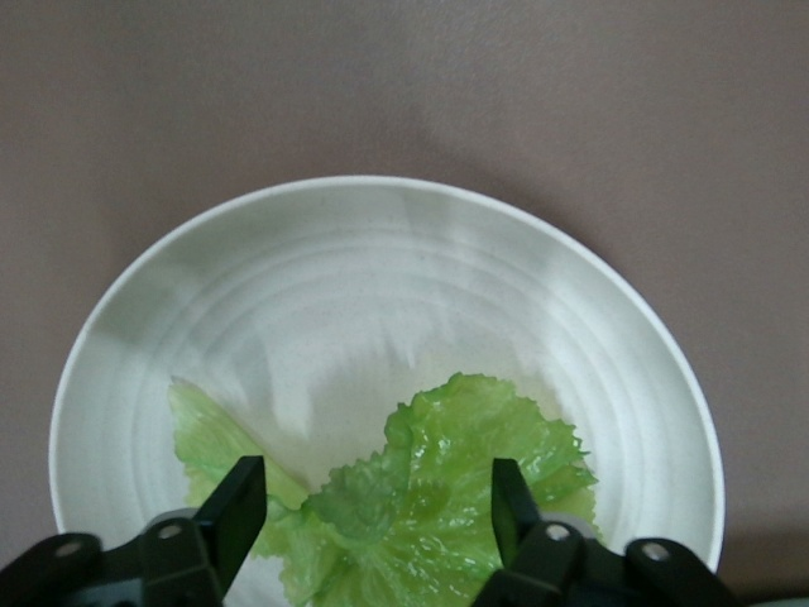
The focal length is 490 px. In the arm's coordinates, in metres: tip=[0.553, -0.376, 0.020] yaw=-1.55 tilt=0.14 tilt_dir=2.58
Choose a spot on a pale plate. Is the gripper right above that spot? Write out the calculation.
Pale plate: at (319, 300)
Spot straight below the gripper: (377, 493)
Gap right in the image ≈ -0.021 m
Gap up in the image ≈ 0.063 m
Image right, in the arm's axes = (cos(yaw), sin(yaw)) = (cos(-1.55), sin(-1.55)) = (0.021, -1.000)
Image up, in the arm's axes = (-sin(yaw), cos(yaw)) = (1.000, 0.021)
Move = gap right * image right + gap up * image up = -0.021 * (0.021, -1.000) + 0.063 * (1.000, 0.021) = (0.063, 0.022) m
New position = tip + move = (0.553, -0.376) + (0.063, 0.022) = (0.616, -0.354) m
Distance to move = sqrt(0.063^2 + 0.022^2) = 0.067 m
Lined up (within 0.02 m)? 0.067 >= 0.02, so no
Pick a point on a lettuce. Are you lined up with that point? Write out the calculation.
Lettuce: at (397, 531)
Spot straight below the gripper: (377, 493)
Gap right in the image ≈ 0.007 m
Gap up in the image ≈ -0.015 m
Image right, in the arm's axes = (cos(yaw), sin(yaw)) = (cos(-1.55), sin(-1.55)) = (0.021, -1.000)
Image up, in the arm's axes = (-sin(yaw), cos(yaw)) = (1.000, 0.021)
Move = gap right * image right + gap up * image up = 0.007 * (0.021, -1.000) + (-0.015) * (1.000, 0.021) = (-0.015, -0.007) m
New position = tip + move = (0.553, -0.376) + (-0.015, -0.007) = (0.538, -0.383) m
Distance to move = sqrt((-0.015)^2 + (-0.007)^2) = 0.017 m
Lined up (within 0.02 m)? 0.017 < 0.02, so yes
